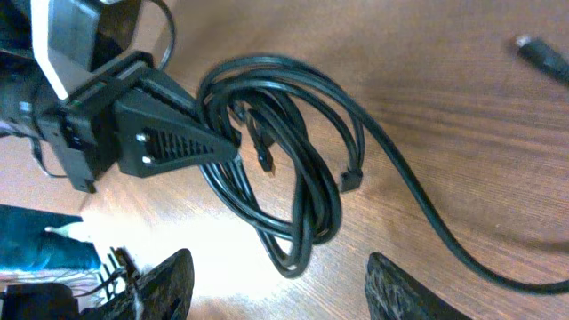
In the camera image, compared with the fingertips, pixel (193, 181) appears higher.
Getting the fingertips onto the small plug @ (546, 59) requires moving 18.5 centimeters right, 5.1 centimeters up and 14.3 centimeters forward.
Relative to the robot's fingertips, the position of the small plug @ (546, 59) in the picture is higher.
